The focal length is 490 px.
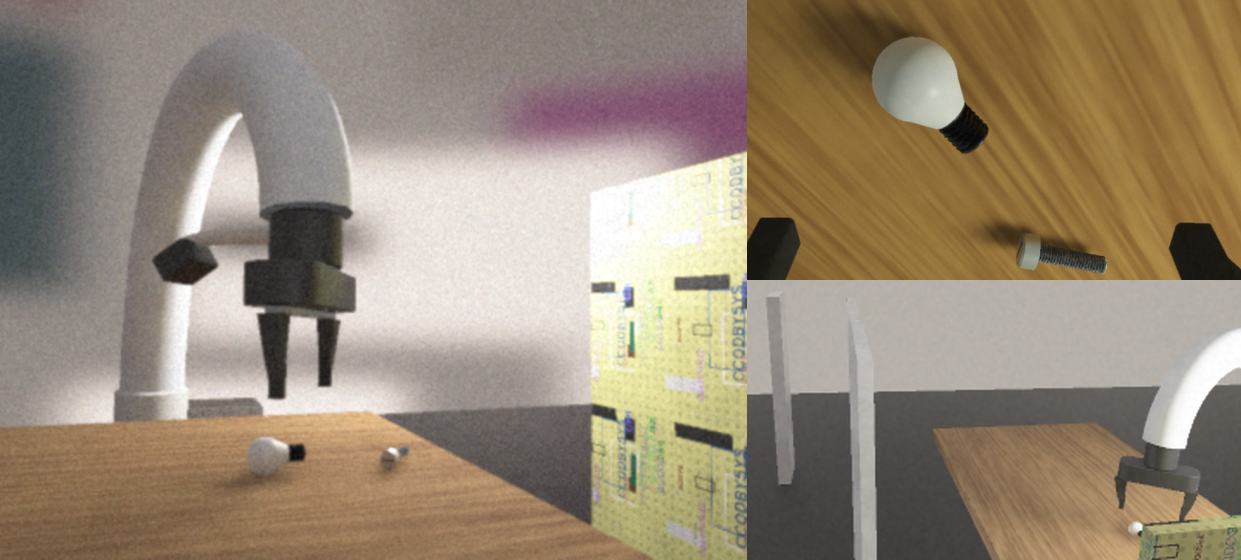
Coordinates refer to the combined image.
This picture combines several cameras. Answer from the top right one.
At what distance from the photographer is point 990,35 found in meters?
0.164

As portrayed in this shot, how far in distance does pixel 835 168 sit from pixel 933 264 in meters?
0.070

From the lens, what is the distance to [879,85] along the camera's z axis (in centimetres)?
15.0

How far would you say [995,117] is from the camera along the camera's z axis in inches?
7.26

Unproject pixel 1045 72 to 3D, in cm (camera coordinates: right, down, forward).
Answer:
(1.8, -2.4, 17.2)

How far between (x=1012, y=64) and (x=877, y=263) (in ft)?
0.416

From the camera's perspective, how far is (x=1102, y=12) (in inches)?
6.23

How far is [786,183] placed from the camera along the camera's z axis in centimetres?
20.9

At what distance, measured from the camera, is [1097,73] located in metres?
0.172

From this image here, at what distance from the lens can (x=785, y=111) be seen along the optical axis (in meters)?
0.186

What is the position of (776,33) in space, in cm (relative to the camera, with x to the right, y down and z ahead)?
(-7.6, -3.7, 16.6)

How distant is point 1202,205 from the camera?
20.8cm

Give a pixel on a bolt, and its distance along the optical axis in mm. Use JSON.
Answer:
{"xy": [1056, 255], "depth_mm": 216}

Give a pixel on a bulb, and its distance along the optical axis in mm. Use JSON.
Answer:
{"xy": [926, 91], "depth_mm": 148}

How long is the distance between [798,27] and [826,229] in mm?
101
